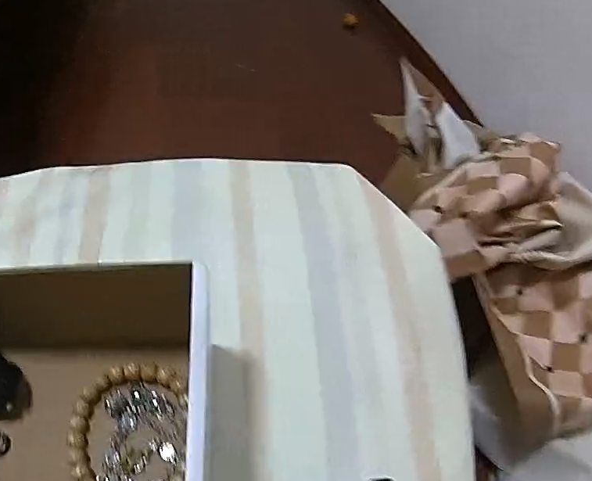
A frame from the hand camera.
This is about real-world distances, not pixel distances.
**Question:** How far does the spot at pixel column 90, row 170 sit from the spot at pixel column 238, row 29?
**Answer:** 129.6 centimeters

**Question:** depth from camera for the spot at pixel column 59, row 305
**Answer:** 20.5 centimeters

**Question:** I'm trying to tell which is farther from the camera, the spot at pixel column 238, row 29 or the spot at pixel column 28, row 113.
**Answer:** the spot at pixel column 238, row 29

